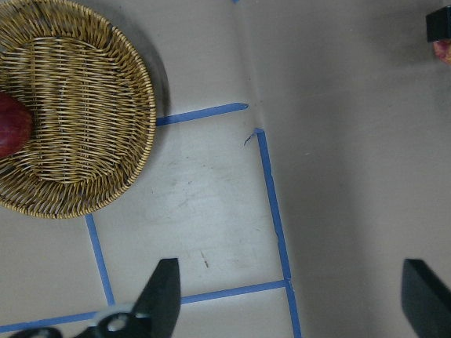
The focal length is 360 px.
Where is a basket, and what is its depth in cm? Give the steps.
Position in the image: (70, 67)
Edge pixels: (78, 4), (78, 216)
Apparent size = 216 - 4 = 212 px
True size ~ 23.9 cm
Distance = focal length * true size / apparent size = 360 * 23.9 / 212 = 40.6 cm
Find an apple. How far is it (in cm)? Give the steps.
Position in the image: (16, 121)
Edge pixels: (16, 99), (16, 151)
Apparent size = 151 - 99 = 52 px
True size ~ 5.9 cm
Distance = focal length * true size / apparent size = 360 * 5.9 / 52 = 40.8 cm
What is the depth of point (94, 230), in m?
0.469
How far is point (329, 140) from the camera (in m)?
0.449
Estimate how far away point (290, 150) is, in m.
0.451
